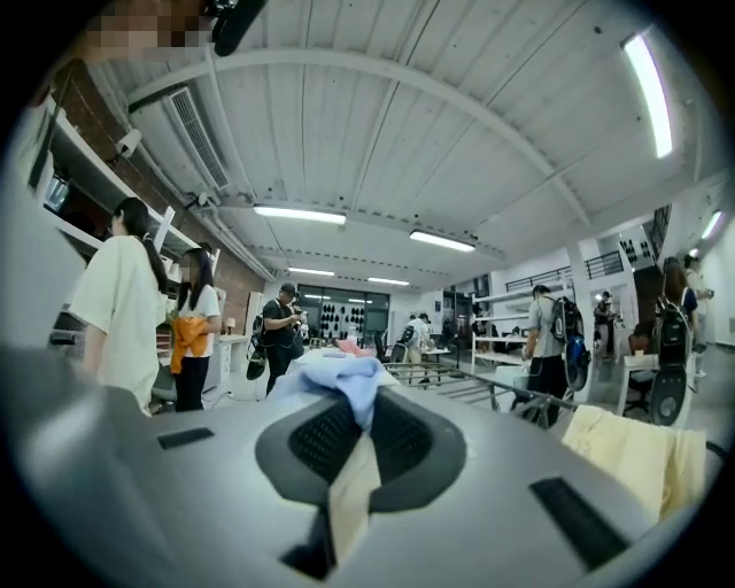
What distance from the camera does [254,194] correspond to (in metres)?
2.011

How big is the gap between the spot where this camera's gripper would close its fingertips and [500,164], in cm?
240.4

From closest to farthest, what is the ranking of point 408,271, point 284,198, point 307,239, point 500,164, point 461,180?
point 500,164 → point 461,180 → point 284,198 → point 307,239 → point 408,271

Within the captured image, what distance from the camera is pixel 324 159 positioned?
1572 mm

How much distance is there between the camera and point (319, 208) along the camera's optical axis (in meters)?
2.372

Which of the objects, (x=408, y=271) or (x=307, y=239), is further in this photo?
(x=408, y=271)

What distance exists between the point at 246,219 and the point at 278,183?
4.326ft

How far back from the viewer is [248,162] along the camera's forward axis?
4.842ft

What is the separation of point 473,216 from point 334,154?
216.2cm

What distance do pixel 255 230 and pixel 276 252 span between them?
3.247 feet

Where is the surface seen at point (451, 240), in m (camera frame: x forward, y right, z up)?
(2.453, 1.239, 0.859)

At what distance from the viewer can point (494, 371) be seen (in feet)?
11.275

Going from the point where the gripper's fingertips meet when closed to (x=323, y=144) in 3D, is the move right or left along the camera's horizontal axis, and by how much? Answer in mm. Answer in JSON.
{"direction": "left", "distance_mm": 480}

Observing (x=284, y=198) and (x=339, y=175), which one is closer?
(x=339, y=175)

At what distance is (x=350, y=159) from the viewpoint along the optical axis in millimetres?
1581

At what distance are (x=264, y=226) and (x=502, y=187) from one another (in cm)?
392.3

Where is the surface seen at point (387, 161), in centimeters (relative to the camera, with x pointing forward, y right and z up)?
(159.0, 17.5, 146.4)

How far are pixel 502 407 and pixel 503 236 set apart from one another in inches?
111.78

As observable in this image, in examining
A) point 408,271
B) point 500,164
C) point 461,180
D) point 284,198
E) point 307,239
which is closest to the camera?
point 500,164

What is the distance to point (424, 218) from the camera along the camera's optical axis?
2567mm

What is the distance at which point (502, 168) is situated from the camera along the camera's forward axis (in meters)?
1.381

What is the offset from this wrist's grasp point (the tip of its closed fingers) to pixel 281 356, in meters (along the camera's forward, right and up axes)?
(1.695, -1.022, -0.641)

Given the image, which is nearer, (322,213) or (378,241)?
(322,213)

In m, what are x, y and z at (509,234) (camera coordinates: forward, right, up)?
(2.605, 2.556, 1.142)

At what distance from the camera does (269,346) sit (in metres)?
1.759

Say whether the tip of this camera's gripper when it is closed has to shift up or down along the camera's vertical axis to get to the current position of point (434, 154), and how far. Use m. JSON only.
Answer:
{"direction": "up", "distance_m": 1.519}

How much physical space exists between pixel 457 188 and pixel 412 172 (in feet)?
2.091
